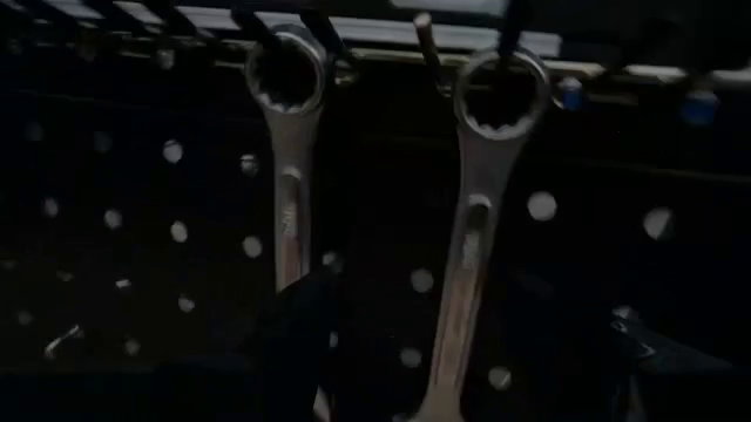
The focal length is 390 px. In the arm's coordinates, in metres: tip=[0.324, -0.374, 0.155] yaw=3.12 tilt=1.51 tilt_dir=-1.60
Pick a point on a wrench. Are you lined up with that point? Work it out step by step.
Wrench: pixel (491, 145)
Where the gripper would land if lowered vertically: (415, 278)
Gap right in the image ≈ 0.016 m
Gap up in the image ≈ 0.002 m
Image right, in the arm's axes = (cos(yaw), sin(yaw)) = (cos(3.12), sin(3.12)) = (-1.000, 0.022)
Image up, in the arm's axes = (-sin(yaw), cos(yaw)) = (-0.022, -1.000)
Move = gap right × image right + gap up × image up = 0.016 × (-1.000, 0.022) + 0.002 × (-0.022, -1.000) = (-0.016, -0.002) m
Goal = tip + move = (0.324, -0.374) + (-0.016, -0.002) = (0.308, -0.376) m
Length of the move = √((-0.016)² + (-0.002)²) = 0.016 m
Lined up (within 0.02 m)? 0.016 < 0.02, so yes
